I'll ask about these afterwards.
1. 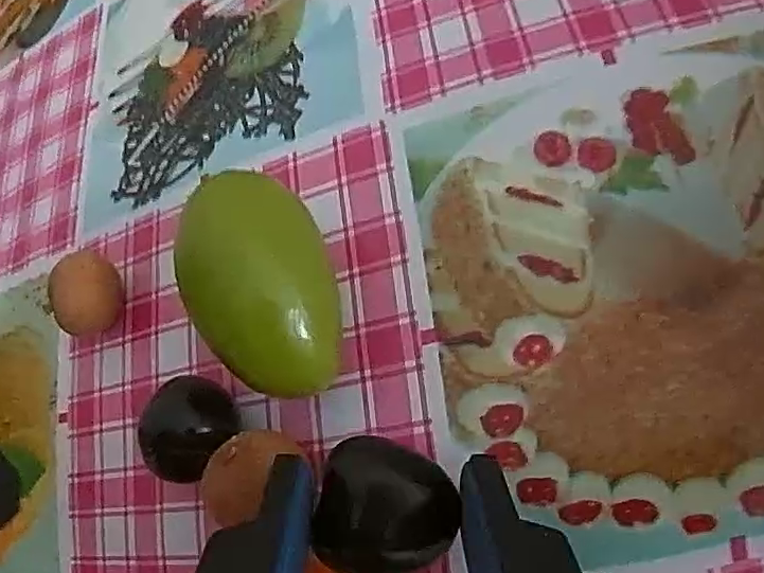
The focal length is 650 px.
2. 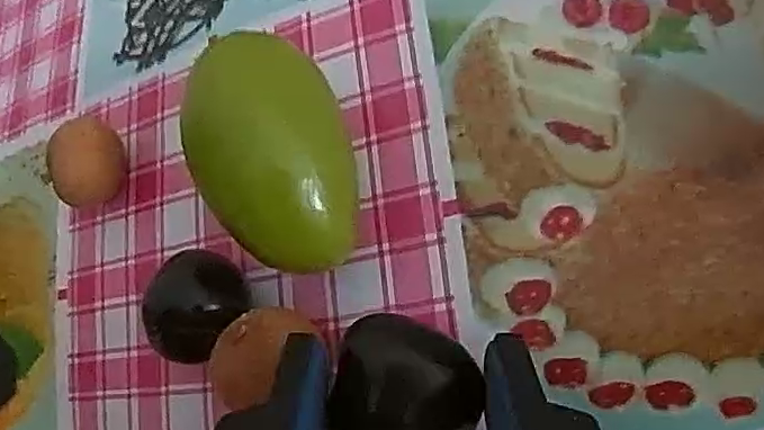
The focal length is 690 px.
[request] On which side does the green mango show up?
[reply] left
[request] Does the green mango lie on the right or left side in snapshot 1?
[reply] left
